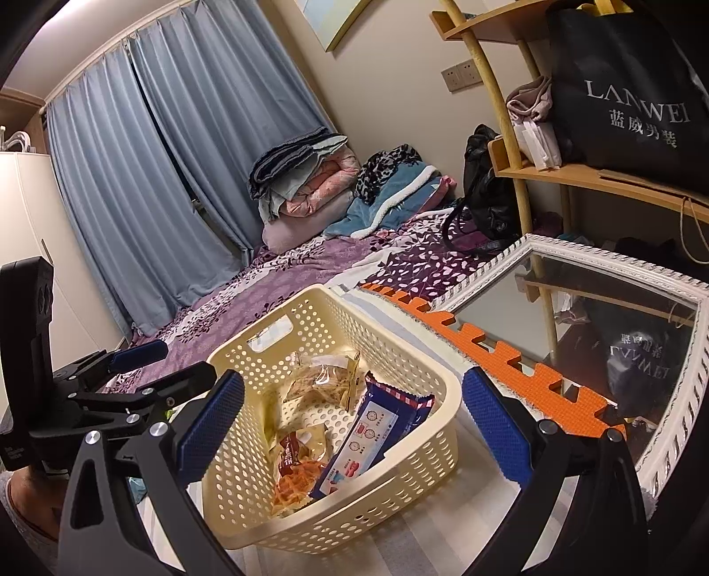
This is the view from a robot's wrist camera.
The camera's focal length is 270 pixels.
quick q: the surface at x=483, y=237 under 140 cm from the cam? yes
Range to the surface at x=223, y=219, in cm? around 141.8 cm
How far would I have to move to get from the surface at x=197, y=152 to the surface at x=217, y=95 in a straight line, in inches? around 16.1 in
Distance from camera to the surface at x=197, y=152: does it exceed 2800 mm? no
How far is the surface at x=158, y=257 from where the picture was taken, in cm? around 132.4 cm
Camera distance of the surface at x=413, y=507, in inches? around 6.5 in
